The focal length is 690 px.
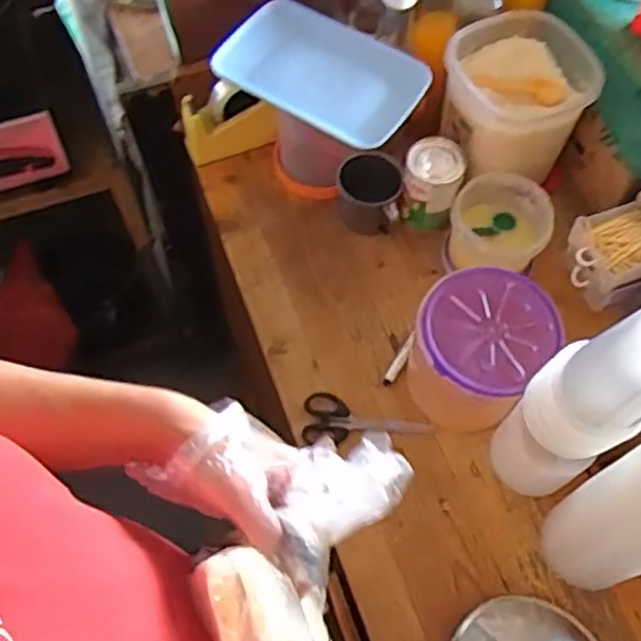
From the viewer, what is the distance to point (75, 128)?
1.160 metres

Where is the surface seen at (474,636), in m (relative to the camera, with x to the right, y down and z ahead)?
(0.162, 0.332, 0.731)

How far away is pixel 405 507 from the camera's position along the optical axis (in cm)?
76.3

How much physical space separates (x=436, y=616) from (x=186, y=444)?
0.404 m

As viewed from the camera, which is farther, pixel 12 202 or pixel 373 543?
pixel 12 202

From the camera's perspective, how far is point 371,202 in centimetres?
89.7

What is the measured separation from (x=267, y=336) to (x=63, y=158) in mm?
533

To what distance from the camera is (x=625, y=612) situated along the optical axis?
0.740 m

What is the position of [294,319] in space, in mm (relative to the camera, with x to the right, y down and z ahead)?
(-33, -1, 879)

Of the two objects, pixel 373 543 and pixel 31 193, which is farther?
pixel 31 193

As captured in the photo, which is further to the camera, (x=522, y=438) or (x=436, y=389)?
(x=436, y=389)

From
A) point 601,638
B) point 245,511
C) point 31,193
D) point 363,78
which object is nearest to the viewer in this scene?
point 245,511

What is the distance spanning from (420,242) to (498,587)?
0.436 metres

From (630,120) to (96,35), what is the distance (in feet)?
3.418

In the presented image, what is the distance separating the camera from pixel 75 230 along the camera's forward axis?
1.645 metres

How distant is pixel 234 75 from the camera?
0.815m

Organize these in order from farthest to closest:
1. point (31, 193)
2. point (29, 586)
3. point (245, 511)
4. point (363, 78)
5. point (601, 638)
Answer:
1. point (31, 193)
2. point (363, 78)
3. point (601, 638)
4. point (245, 511)
5. point (29, 586)

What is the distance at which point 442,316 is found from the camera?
2.358 ft

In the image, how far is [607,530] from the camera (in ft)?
2.085

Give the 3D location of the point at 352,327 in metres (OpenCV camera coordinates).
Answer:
(0.041, 0.009, 0.874)

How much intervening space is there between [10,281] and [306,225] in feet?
2.097

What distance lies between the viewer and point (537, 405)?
0.656 meters

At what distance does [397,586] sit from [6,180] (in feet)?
2.839
